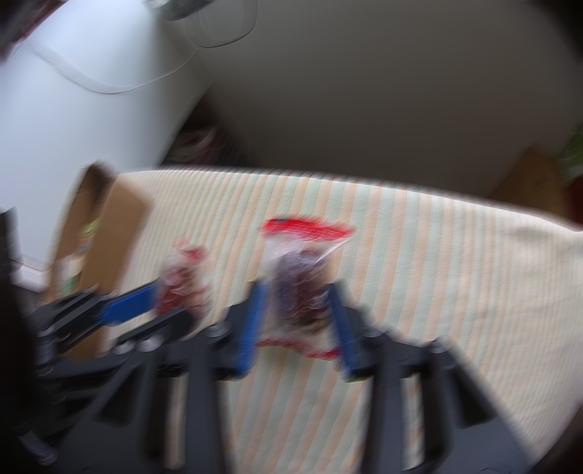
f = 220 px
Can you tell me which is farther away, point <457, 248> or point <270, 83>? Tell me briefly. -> Point <270, 83>, by depth.
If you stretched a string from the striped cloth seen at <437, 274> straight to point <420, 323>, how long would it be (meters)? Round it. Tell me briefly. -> Somewhere around 0.03 meters.
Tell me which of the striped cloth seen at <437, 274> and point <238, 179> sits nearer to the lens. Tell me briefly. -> The striped cloth seen at <437, 274>, I think.
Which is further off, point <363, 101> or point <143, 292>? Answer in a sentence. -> Point <363, 101> is the more distant one.
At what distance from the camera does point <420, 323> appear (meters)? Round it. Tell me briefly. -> Estimated at 0.12 meters.
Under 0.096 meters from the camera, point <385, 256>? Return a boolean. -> False
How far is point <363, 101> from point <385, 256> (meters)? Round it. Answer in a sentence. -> It's about 0.49 meters.
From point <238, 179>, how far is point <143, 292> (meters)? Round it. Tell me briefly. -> Roughly 0.12 meters in a straight line.
